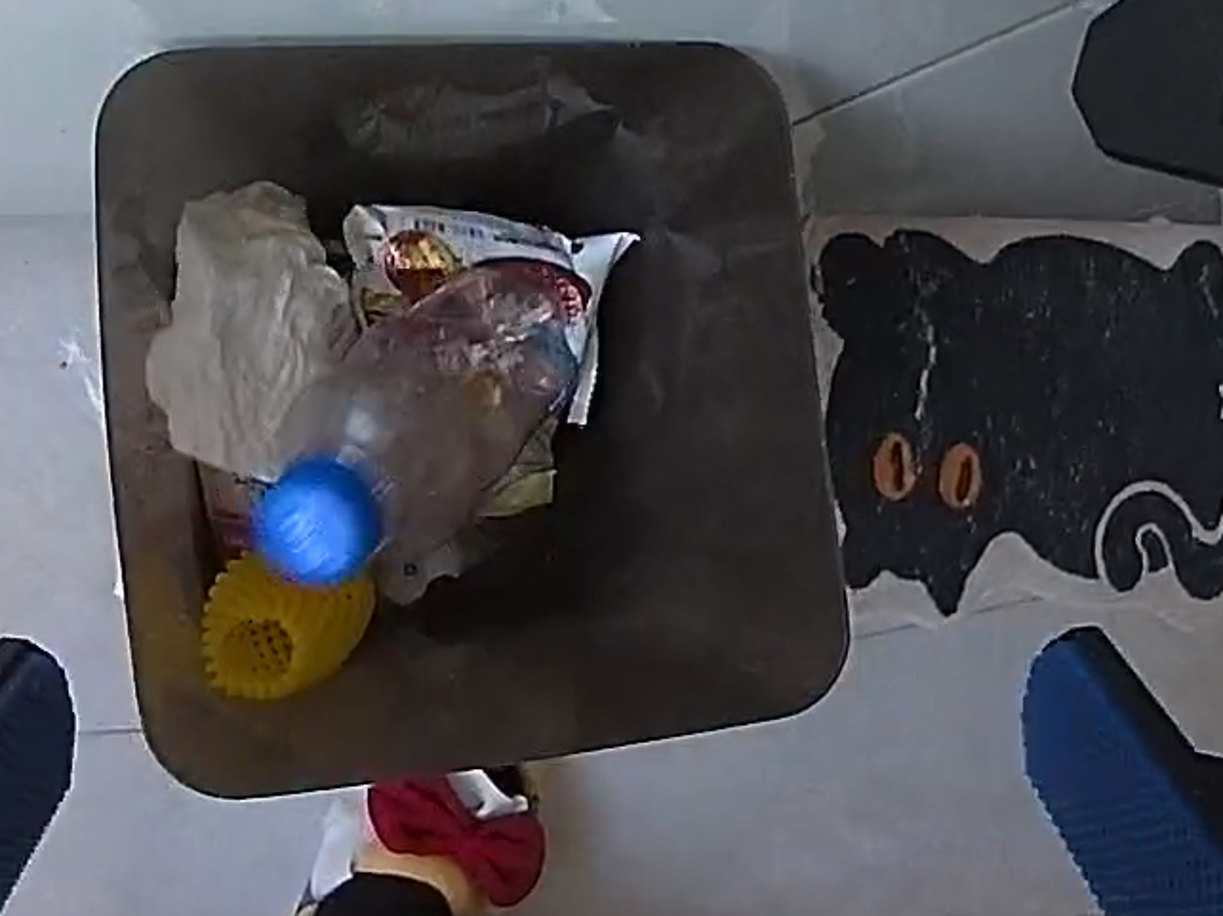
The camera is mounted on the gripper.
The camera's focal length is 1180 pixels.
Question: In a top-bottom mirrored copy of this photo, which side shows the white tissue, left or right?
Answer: left

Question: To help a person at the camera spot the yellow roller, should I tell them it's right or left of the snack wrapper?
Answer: left

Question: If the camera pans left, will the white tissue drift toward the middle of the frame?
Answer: yes

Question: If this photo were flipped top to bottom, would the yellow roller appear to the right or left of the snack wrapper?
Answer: left

